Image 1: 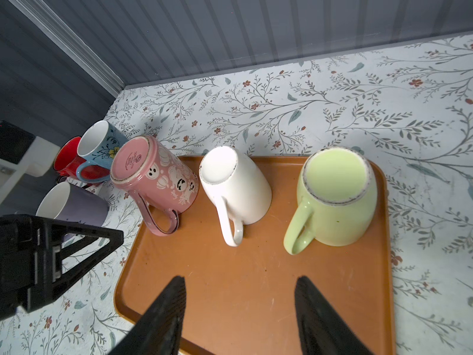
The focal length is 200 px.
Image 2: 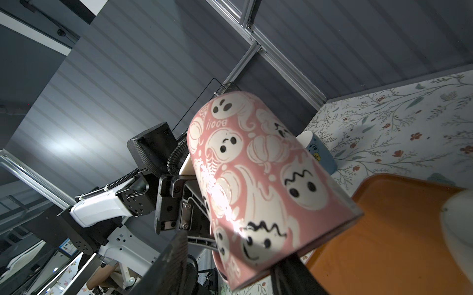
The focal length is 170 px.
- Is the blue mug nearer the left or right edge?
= right
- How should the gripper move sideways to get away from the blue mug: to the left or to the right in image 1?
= right
